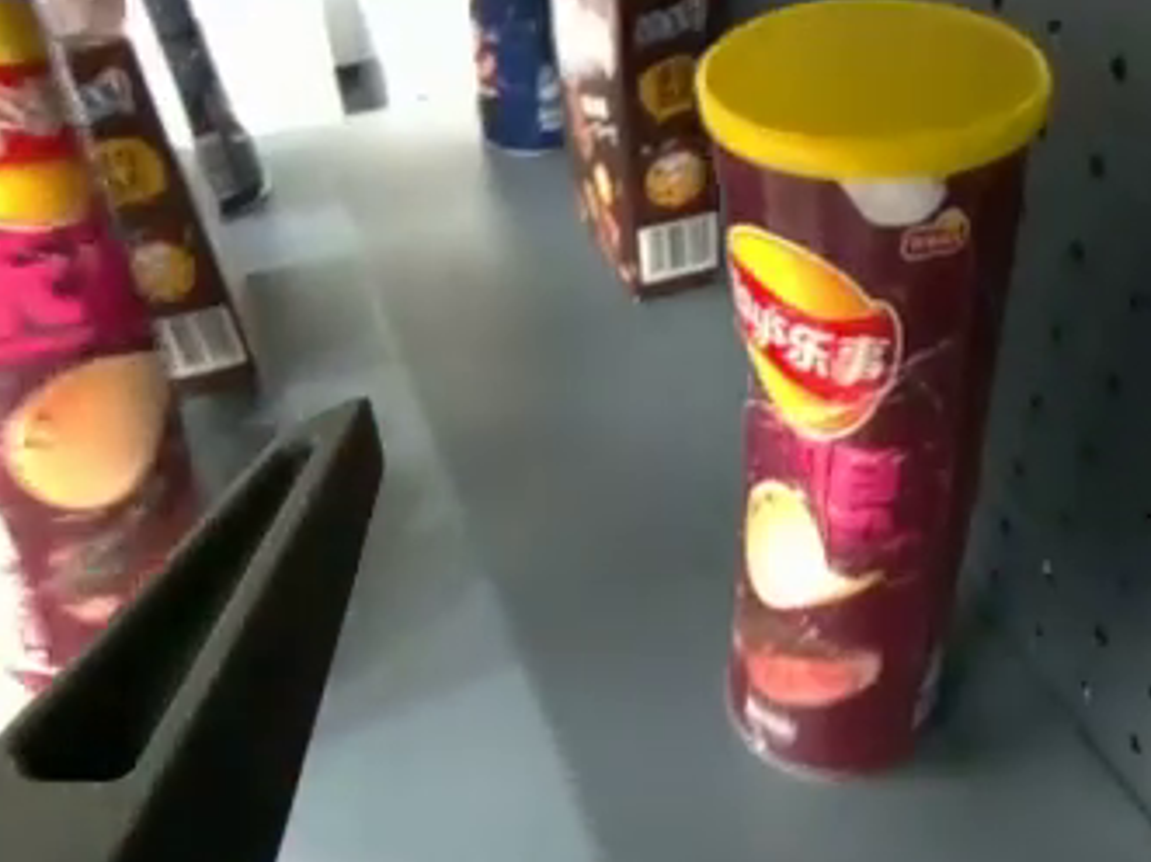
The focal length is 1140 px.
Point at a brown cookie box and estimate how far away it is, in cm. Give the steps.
Position in the image: (203, 349)
Edge pixels: (100, 41), (217, 390)
Span in the image = √((217 - 100)² + (390 - 41)²) = 368 px
True span ≈ 14.7 cm
Distance = focal length · true span / span in the image = 1140 · 14.7 / 368 = 45.5 cm
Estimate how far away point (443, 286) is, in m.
0.54
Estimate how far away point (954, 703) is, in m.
0.37
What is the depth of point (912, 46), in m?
0.23
